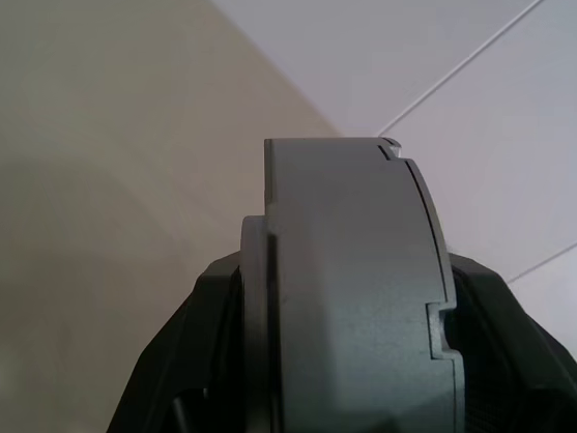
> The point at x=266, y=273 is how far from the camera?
7.2 centimeters
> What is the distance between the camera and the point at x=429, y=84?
64.3 centimeters
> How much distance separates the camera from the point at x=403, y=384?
6.0 centimeters
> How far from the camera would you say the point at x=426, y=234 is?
7.2 centimeters
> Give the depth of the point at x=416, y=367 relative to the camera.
6.1 centimeters
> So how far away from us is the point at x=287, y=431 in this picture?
5.9 centimeters
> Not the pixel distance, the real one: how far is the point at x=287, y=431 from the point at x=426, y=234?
4.0 centimeters
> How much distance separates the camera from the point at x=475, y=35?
59.8 centimeters
